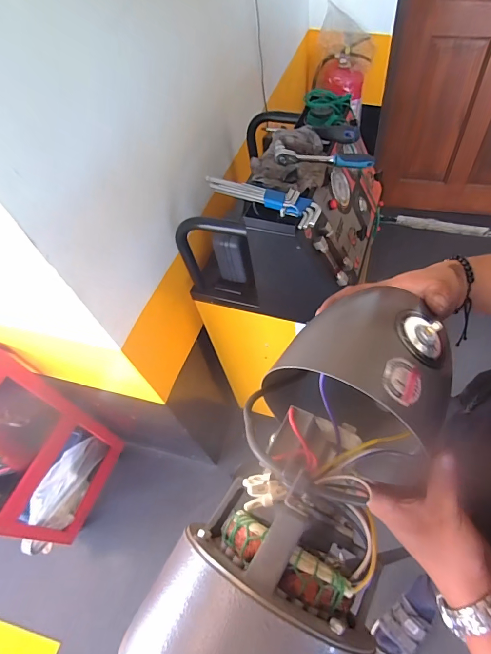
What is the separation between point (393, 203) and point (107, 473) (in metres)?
1.760

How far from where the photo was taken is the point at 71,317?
0.730 metres

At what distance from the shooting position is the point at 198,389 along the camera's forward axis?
1.407 m

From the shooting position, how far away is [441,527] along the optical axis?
0.880 feet

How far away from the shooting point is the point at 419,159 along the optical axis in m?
1.702

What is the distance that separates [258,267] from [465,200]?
1.604m

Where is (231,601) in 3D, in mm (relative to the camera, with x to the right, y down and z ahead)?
(-5, 147, 194)

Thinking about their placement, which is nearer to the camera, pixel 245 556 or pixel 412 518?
pixel 245 556

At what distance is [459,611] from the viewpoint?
0.263 m

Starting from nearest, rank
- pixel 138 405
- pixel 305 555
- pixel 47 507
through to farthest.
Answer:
pixel 305 555, pixel 138 405, pixel 47 507

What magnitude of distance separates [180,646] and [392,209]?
2013 mm

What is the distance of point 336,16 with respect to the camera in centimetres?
127.7

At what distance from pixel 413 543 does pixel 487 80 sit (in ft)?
5.865

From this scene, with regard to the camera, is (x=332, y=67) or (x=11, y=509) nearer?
(x=11, y=509)

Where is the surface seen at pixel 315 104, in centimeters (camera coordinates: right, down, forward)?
(15.7, -46.8, 79.0)

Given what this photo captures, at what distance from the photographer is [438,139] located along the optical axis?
162.4 centimetres

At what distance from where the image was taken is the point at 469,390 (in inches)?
23.25

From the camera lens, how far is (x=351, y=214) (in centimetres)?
78.6

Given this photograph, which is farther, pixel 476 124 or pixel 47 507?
pixel 476 124

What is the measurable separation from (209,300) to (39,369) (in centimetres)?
45.1

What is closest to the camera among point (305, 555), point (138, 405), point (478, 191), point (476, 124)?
point (305, 555)

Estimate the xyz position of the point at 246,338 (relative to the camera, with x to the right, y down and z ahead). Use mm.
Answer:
(14, 33, 948)

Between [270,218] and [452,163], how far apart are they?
155.8cm
